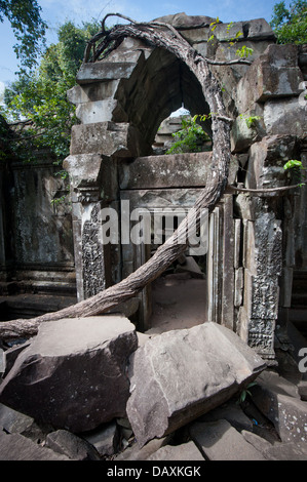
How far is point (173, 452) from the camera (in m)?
1.53
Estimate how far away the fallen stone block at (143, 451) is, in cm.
172.3
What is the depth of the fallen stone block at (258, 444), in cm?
172.0
